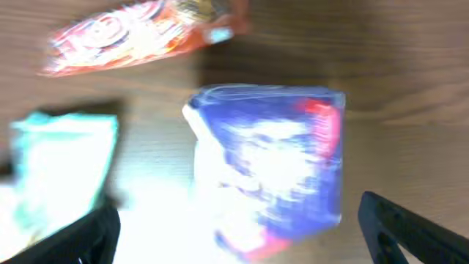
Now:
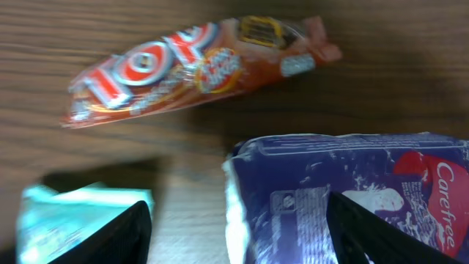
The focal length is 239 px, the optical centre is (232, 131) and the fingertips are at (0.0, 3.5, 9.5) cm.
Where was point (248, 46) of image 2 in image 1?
[185, 19]
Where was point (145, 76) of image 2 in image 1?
[104, 39]
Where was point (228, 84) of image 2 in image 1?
[170, 48]
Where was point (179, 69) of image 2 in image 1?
[131, 35]
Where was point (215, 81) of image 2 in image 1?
[160, 45]
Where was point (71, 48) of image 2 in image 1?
[38, 12]
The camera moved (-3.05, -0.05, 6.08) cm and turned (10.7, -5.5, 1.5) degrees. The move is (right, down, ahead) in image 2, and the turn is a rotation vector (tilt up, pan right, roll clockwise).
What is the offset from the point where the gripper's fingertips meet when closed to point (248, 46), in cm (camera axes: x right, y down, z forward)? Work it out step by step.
Same point in image 1: (185, 19)
Lens distortion: small
Without the rotation = (185, 19) rotated by (-10.7, 5.5, -1.5) degrees = (209, 72)
Shift in x = 209 − 248 = -39 px
Pixels from centre = 209 − 232 = -23 px
Depth = (focal length × move right − pixels from centre × move ahead) / shift = (239 × (-3.05) − (-23) × 6.08) / (-39) = (-728.95 − (-139.84)) / (-39) = -589.11 / (-39) = 15.1 cm
Right of the camera = (x − centre x) × depth / focal length = (248 − 232) × 15.1 / 239 = 1.0 cm
Down from the camera = (y − centre y) × depth / focal length = (46 − 131) × 15.1 / 239 = -5.4 cm
From the fingertips = (right, down, depth) − fingertips = (1.0, -5.4, 15.1) − (0.0, 3.5, 9.5) = (1.0, -8.9, 5.6) cm
If I closed now, would that point be between the fingertips? no
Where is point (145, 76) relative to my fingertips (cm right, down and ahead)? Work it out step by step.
Same point in image 1: (104, 39)
Lens distortion: small
Without the rotation = (104, 39) rotated by (-10.7, 5.5, -1.5) degrees = (136, 93)
Shift in y = 93 − 76 = 17 px
Pixels from centre = 93 − 131 = -38 px
Depth = (focal length × move down − pixels from centre × move ahead) / shift = (239 × (-0.05) − (-38) × 6.08) / 17 = (-11.95 − (-231.04)) / 17 = 219.09 / 17 = 12.9 cm
Right of the camera = (x − centre x) × depth / focal length = (145 − 232) × 12.9 / 239 = -4.7 cm
Down from the camera = (y − centre y) × depth / focal length = (76 − 131) × 12.9 / 239 = -3.0 cm
From the fingertips = (right, down, depth) − fingertips = (-4.7, -3.0, 12.9) − (0.0, 3.5, 9.5) = (-4.7, -6.5, 3.4) cm
If I closed now, would that point be between the fingertips? no
